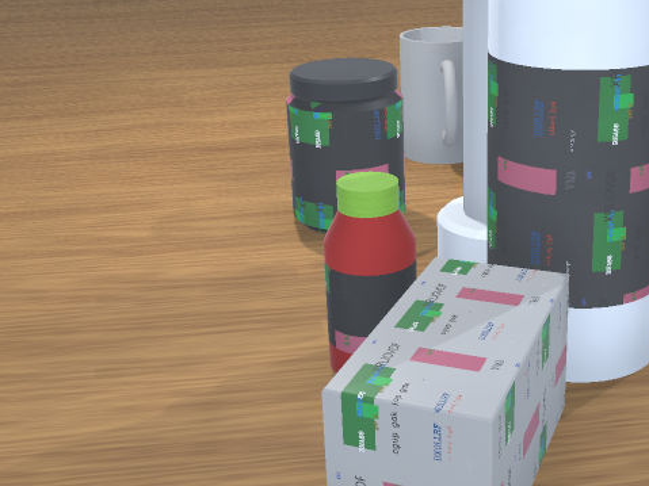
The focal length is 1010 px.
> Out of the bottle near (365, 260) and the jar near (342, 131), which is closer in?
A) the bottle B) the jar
A)
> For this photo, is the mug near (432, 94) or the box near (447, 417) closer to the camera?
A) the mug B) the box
B)
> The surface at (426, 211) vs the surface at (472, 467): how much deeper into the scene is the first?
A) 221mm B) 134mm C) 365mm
C)
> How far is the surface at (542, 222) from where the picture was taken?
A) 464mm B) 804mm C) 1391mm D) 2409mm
A)
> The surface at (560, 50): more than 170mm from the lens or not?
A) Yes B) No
A)
